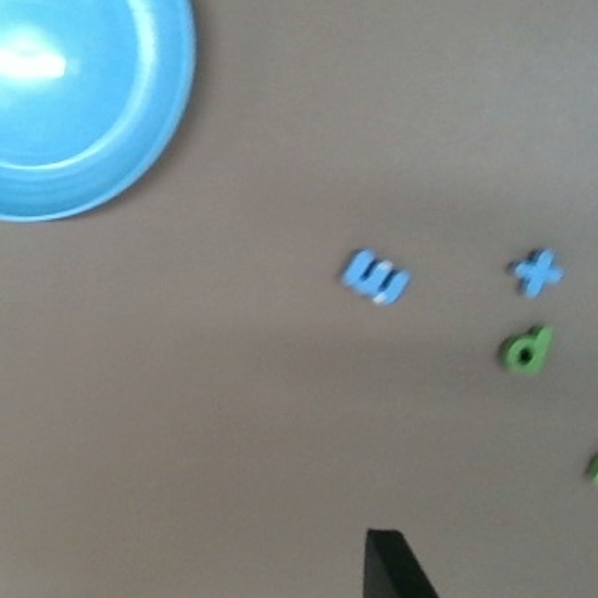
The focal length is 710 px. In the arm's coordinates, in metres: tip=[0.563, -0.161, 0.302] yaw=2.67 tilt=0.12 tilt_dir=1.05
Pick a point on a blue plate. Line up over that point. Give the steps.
Blue plate: pixel (19, 44)
Where the gripper would land: (185, 300)
Error right in the image: about -0.093 m
Error up in the image: about 0.159 m
Image right, in the arm's axes = (cos(yaw), sin(yaw)) = (cos(2.67), sin(2.67)) = (-0.891, 0.454)
Image up, in the arm's axes = (-sin(yaw), cos(yaw)) = (-0.454, -0.891)
Move = error right * image right + error up * image up = -0.093 * (-0.891, 0.454) + 0.159 * (-0.454, -0.891) = (0.011, -0.184) m
Target = tip + move = (0.563, -0.161) + (0.011, -0.184) = (0.574, -0.345) m
Distance to move = sqrt(0.011^2 + (-0.184)^2) = 0.184 m
Already lined up (within 0.02 m)? 0.184 >= 0.02, so no
